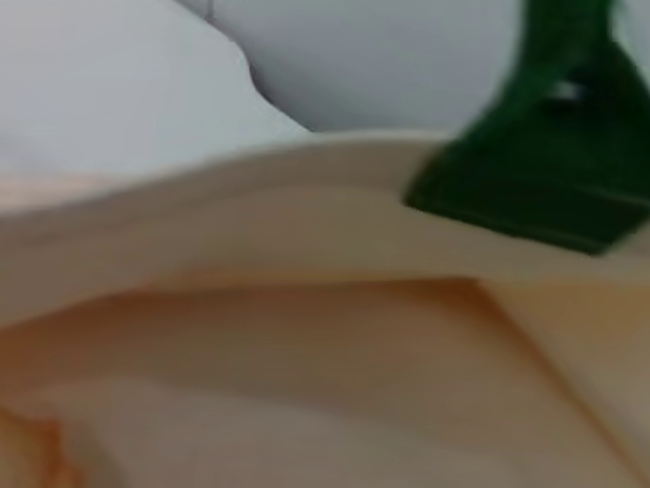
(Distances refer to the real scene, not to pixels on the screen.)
Input: How far apart, point to point, are the spot at 153,143 and the spot at 54,36?
Output: 11.6 cm
Input: camera to the spot at 54,36 longer than camera to the spot at 647,60? Write 1 for yes and 0 for no.
Output: 1
Input: 100 cm — is the spot at 412,111 closer than that to the camera? Write 1 for yes and 0 for no.
Output: 1
Input: What's the range from the camera to the spot at 153,143?
Output: 44.0 cm
Input: What's the depth of the spot at 180,150 in this frame?
Output: 43.7 cm
Input: Under 120 cm from the camera, the spot at 350,60? Write 1 for yes and 0 for no.
Output: 1
Input: Distance, the spot at 412,111 to the spot at 104,80?
Output: 16.1 cm
Input: What's the z-distance of the spot at 104,80 from the camera?
Output: 48.2 cm
